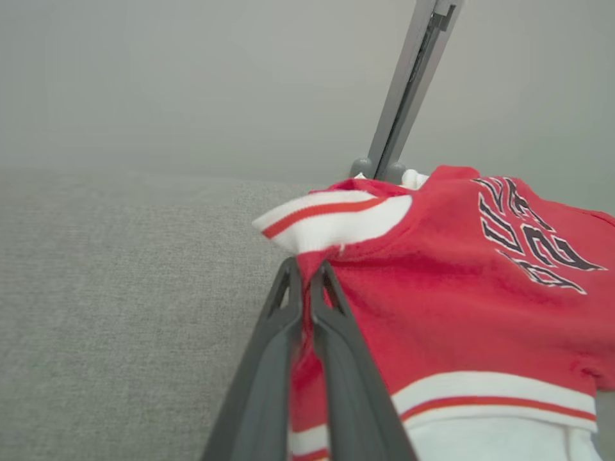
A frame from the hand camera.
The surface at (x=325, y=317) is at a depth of 7.6 cm.
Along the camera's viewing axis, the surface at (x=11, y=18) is 41.9 cm out.
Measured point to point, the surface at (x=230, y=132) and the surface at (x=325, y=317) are 53.5 cm apart.
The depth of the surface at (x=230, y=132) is 55.5 cm.
